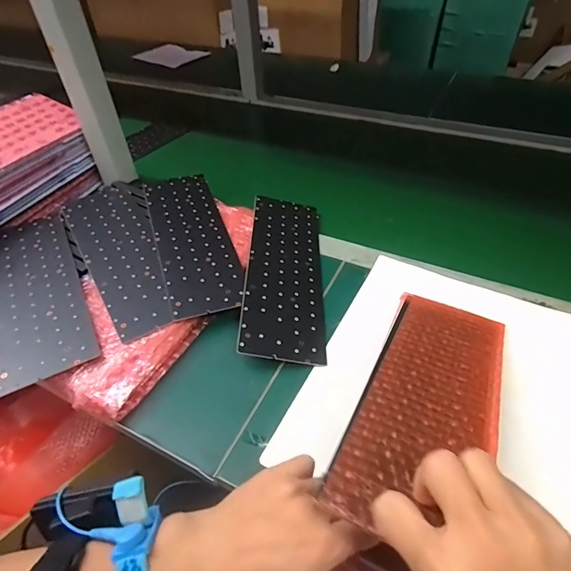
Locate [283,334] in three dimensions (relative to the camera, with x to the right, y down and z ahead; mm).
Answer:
(-2, 52, 423)

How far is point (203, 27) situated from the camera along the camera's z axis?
1.370 m

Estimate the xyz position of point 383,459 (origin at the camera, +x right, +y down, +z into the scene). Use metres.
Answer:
(0.065, 0.116, 0.267)

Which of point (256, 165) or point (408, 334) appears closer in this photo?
point (408, 334)

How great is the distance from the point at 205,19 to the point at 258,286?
1290 millimetres

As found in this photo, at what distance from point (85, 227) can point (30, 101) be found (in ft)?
0.835

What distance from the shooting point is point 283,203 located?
23.42 inches

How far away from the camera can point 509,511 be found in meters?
0.202

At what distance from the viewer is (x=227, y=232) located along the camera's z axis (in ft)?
1.753

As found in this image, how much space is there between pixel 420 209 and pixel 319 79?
836mm

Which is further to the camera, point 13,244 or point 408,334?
point 13,244

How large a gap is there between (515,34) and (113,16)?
6.619ft

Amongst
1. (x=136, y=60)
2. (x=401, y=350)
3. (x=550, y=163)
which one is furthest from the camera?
(x=136, y=60)

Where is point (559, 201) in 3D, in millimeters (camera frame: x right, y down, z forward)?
(548, -168, 797)

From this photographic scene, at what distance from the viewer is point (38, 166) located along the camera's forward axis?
573 mm

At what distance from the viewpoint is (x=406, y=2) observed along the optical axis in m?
2.096

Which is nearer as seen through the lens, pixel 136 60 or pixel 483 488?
pixel 483 488

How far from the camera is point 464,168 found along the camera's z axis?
0.848 m

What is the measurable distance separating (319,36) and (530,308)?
1307 mm

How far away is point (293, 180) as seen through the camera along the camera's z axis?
91.1 centimetres

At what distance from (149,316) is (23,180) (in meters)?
0.310

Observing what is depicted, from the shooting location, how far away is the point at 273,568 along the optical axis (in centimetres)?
24.0

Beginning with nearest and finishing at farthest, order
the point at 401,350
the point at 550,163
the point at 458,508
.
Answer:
the point at 458,508 < the point at 401,350 < the point at 550,163
